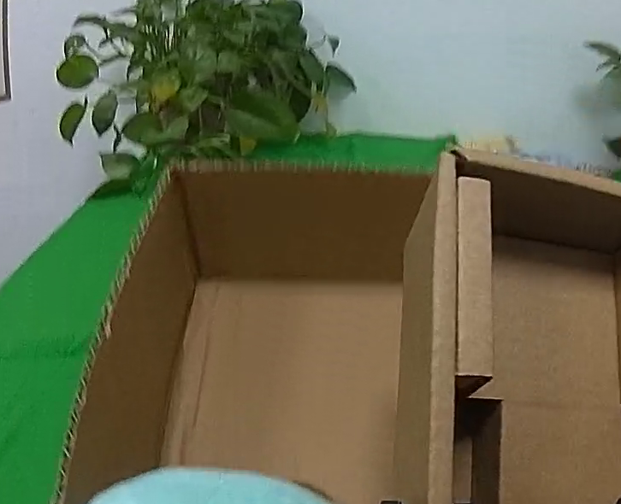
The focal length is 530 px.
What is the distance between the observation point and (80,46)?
874 mm

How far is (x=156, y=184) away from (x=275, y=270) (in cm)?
55.9

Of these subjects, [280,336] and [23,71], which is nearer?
[280,336]

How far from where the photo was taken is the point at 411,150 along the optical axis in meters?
1.008

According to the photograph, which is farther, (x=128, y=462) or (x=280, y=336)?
(x=280, y=336)

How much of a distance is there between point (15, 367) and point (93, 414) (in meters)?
0.300

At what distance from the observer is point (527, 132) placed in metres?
1.091

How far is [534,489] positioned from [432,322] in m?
0.058

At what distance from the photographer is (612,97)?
40.07 inches

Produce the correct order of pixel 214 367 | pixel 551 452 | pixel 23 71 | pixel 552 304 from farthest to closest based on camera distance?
1. pixel 23 71
2. pixel 214 367
3. pixel 552 304
4. pixel 551 452

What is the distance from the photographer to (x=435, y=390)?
0.341 ft

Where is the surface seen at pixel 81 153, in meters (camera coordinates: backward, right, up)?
(-1.212, -0.573, 0.268)

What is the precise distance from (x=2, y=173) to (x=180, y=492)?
4.648ft

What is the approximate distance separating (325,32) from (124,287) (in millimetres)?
969

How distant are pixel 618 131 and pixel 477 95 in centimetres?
34.2

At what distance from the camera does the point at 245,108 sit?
86.4cm

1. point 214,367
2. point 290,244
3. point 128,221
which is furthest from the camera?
point 128,221

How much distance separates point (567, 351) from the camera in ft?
0.462

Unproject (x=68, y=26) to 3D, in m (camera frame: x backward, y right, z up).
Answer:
(-1.079, -0.591, 0.558)

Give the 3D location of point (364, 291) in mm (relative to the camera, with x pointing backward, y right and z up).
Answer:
(-304, 32, -23)

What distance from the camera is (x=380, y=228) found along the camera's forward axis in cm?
29.6

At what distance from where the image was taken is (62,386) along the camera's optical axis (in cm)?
38.6

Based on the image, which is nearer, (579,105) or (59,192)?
(579,105)
